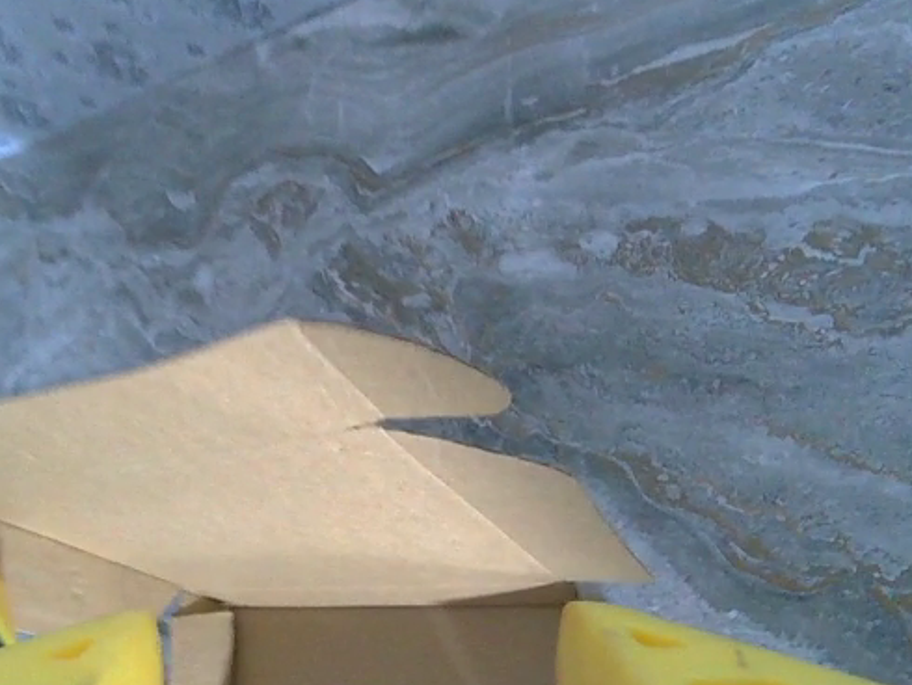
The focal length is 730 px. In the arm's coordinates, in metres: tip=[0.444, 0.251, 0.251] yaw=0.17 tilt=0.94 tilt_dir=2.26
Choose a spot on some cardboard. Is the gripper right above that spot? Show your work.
Cardboard: at (376, 572)
Going straight down, the gripper lands at: (700, 620)
Offset right in the image ≈ -0.106 m
Offset up in the image ≈ 0.021 m
Image right, in the arm's axes = (cos(yaw), sin(yaw)) = (cos(0.17), sin(0.17)) = (0.986, 0.169)
Image up, in the arm's axes = (-sin(yaw), cos(yaw)) = (-0.169, 0.986)
Move = offset right * image right + offset up * image up = -0.106 * (0.986, 0.169) + 0.021 * (-0.169, 0.986) = (-0.108, 0.003) m
Target = tip + move = (0.444, 0.251) + (-0.108, 0.003) = (0.336, 0.254) m
Length of the move = sqrt((-0.108)^2 + 0.003^2) = 0.108 m
Lined up (within 0.02 m)? 0.108 >= 0.02, so no
